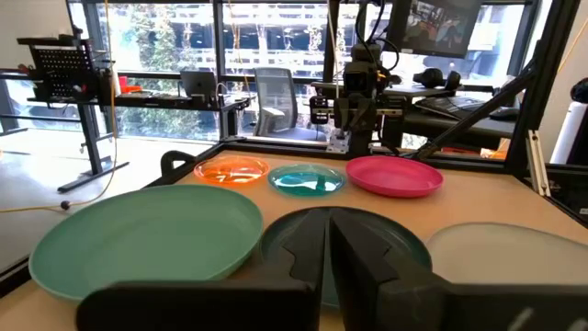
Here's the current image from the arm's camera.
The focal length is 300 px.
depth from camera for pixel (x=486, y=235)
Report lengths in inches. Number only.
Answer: 16.4
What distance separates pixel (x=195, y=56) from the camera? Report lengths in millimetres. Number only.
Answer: 3199
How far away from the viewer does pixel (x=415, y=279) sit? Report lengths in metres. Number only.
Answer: 0.058
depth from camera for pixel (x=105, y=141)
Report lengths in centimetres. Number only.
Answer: 290.5
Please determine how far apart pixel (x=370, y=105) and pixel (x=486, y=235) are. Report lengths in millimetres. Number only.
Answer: 294
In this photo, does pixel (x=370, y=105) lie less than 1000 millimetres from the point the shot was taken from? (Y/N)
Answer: Y
